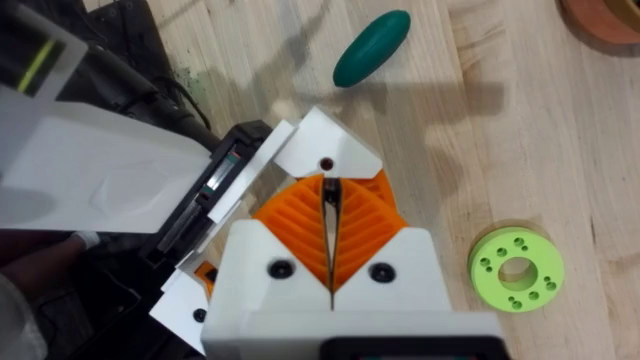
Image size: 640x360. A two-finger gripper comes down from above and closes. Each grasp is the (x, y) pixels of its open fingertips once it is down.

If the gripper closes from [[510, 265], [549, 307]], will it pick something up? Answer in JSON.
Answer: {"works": true}

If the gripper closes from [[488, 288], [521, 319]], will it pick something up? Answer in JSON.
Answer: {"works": false, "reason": "finger_hits_object"}

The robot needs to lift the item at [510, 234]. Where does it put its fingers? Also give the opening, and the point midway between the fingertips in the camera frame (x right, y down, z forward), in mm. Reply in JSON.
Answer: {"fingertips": [[505, 264], [578, 265]], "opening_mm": 70, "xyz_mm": [225, 93, 378]}

